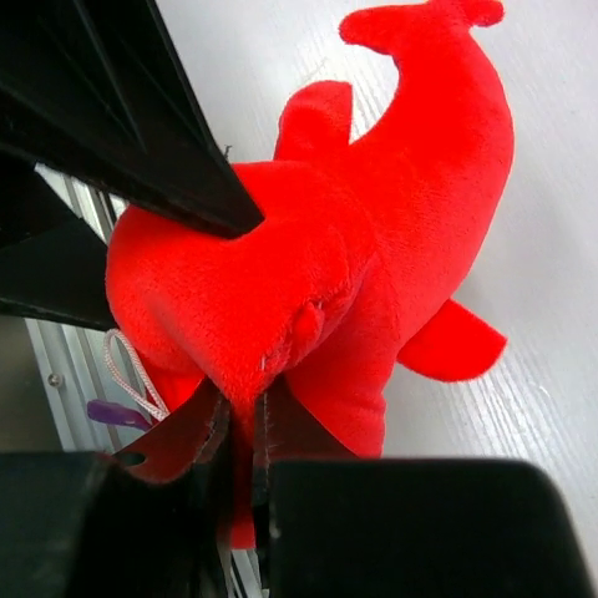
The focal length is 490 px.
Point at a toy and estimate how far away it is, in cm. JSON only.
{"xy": [336, 289], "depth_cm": 12.9}
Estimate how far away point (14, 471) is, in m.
0.034
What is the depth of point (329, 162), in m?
0.153
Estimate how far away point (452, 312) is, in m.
0.188
